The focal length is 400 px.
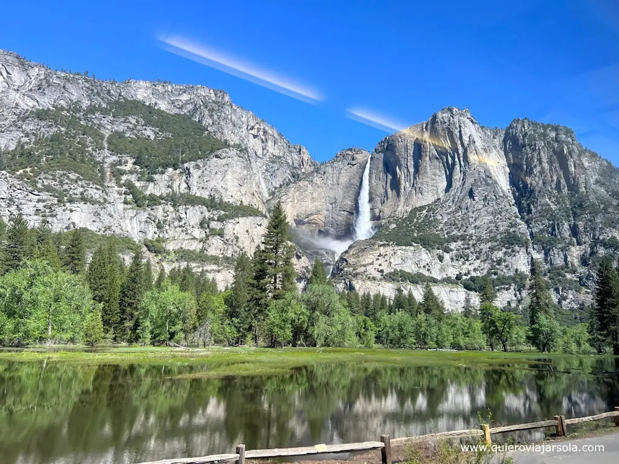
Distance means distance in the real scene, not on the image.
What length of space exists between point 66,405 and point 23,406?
6.05 feet

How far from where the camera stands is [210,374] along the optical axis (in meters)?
33.9

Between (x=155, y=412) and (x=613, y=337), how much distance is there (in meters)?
84.2

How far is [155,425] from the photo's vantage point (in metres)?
17.3

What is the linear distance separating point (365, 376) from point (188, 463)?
94.0 feet

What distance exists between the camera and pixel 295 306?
65438mm

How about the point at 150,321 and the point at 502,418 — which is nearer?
the point at 502,418

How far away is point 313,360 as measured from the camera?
47.9 meters

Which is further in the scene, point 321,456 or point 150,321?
point 150,321

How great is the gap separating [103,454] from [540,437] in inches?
685

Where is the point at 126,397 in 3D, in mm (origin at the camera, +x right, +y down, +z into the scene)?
(-10328, 9372, 22609)

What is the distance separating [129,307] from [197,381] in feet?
187

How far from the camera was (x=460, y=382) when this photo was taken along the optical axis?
36188mm

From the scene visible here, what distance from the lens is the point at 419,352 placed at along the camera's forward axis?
7406cm

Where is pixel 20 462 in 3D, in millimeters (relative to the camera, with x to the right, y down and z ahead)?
(-8856, 7075, 12281)

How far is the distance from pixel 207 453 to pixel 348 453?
17.9 feet

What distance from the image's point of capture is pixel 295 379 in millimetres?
33094

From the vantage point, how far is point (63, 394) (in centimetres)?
2288

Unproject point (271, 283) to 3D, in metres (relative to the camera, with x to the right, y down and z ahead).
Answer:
(-6.45, 8.58, 67.25)

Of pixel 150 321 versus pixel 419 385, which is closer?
pixel 419 385

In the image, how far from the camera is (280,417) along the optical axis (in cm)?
1983

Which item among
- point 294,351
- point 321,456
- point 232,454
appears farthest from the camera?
point 294,351

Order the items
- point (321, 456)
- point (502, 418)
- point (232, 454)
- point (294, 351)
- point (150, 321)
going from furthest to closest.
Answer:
point (150, 321) > point (294, 351) > point (502, 418) > point (321, 456) > point (232, 454)
